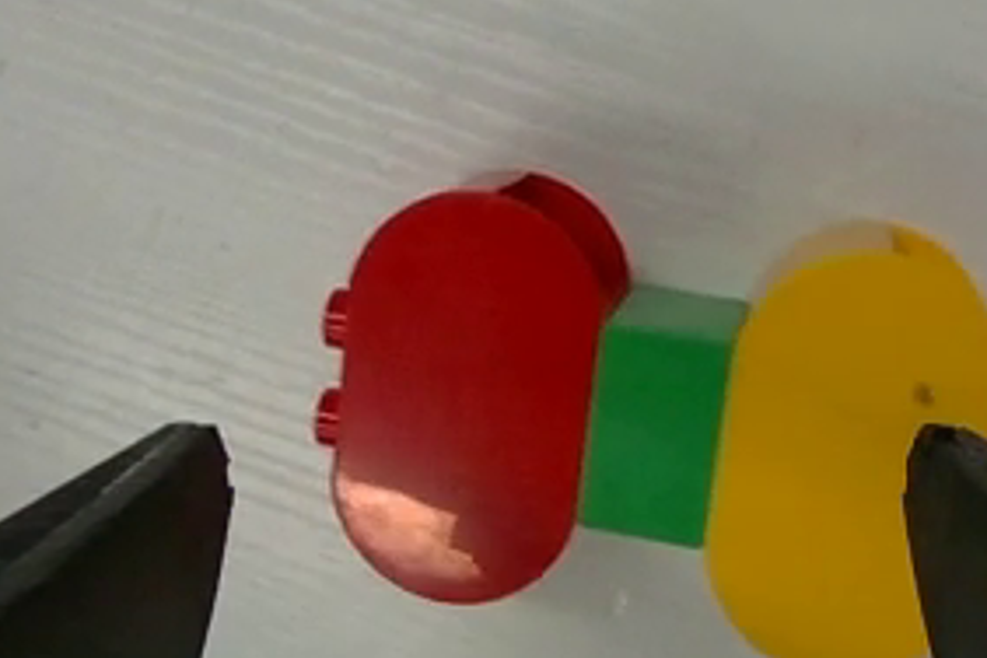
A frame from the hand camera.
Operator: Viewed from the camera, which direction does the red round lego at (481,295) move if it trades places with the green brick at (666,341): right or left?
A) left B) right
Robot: B
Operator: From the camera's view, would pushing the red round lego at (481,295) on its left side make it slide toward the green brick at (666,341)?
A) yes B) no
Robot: A
